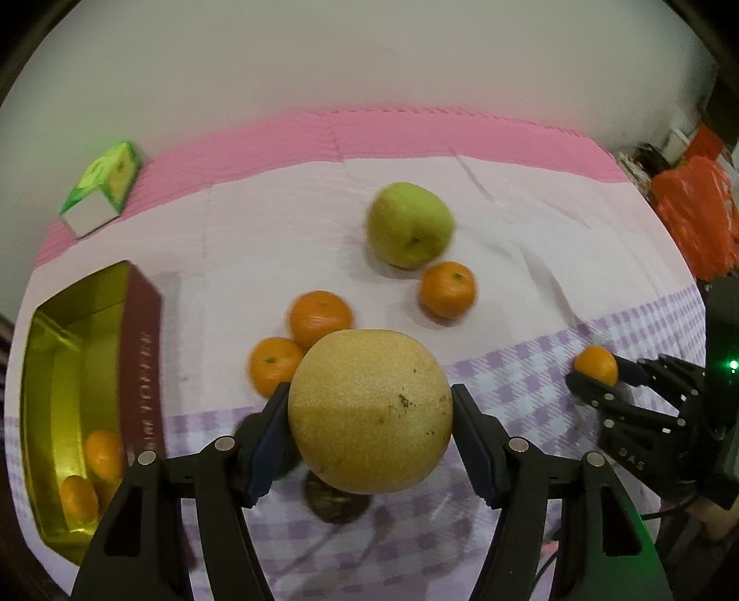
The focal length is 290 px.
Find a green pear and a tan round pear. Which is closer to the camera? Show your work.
Green pear: pixel (409, 222), depth ~ 17.6 cm
Tan round pear: pixel (370, 397), depth ~ 8.7 cm
Comparison: 8.7 < 17.6
Closer: tan round pear
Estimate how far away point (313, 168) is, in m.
0.284
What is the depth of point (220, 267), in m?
0.216
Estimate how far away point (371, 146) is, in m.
0.310
